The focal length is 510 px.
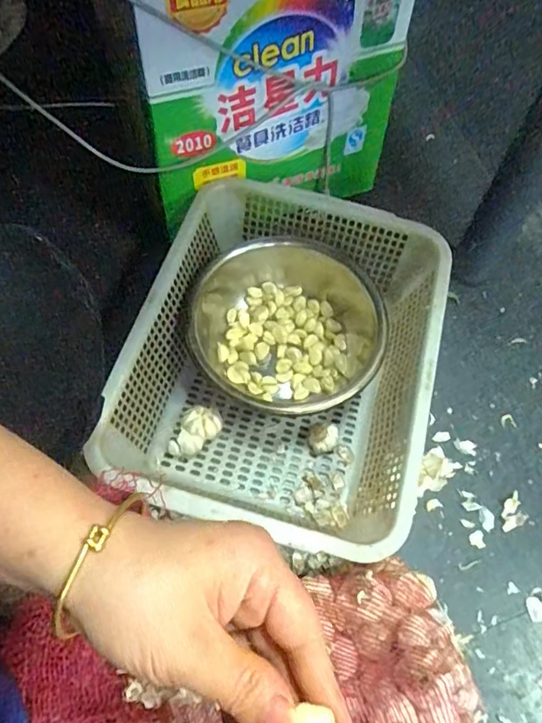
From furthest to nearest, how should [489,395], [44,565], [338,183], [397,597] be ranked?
[338,183] → [489,395] → [397,597] → [44,565]

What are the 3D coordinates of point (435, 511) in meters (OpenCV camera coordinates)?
(0.223, 0.203, 0.698)

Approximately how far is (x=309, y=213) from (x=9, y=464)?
0.63 metres

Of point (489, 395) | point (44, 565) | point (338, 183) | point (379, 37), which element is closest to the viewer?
point (44, 565)

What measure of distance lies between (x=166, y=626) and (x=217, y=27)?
25.85 inches

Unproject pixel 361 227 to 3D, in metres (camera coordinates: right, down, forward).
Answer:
(0.135, -0.200, 0.769)

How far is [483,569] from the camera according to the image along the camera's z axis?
0.67 m

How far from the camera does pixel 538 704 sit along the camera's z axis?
60.4 centimetres

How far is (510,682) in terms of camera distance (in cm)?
61.1

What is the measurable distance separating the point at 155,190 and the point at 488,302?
55.9 centimetres

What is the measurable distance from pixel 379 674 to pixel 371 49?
0.77 m

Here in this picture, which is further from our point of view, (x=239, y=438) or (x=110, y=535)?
(x=239, y=438)

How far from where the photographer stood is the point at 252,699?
20.6 cm

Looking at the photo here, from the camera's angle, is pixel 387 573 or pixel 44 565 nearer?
pixel 44 565

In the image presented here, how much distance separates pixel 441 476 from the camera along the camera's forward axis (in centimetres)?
69.8

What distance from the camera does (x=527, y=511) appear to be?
70.3 centimetres

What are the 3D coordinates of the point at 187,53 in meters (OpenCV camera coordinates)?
(-0.098, -0.362, 0.606)

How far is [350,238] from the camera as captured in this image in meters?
0.78

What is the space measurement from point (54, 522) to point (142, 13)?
0.56m

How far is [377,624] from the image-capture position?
539mm

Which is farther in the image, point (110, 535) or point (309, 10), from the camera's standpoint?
point (309, 10)

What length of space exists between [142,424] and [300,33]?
1.755 ft

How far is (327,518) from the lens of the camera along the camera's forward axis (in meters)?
0.68
